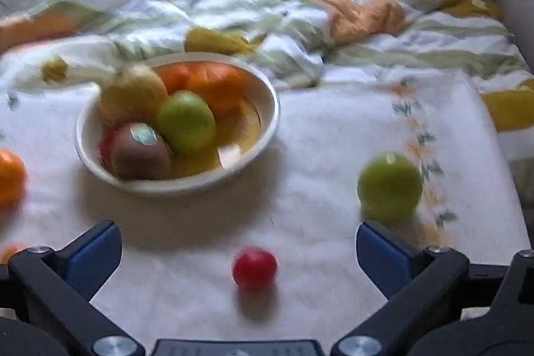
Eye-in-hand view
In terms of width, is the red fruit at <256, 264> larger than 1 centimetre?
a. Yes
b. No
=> a
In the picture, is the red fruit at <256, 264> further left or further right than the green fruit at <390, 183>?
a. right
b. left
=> b
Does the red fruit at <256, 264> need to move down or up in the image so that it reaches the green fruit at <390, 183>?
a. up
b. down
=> a
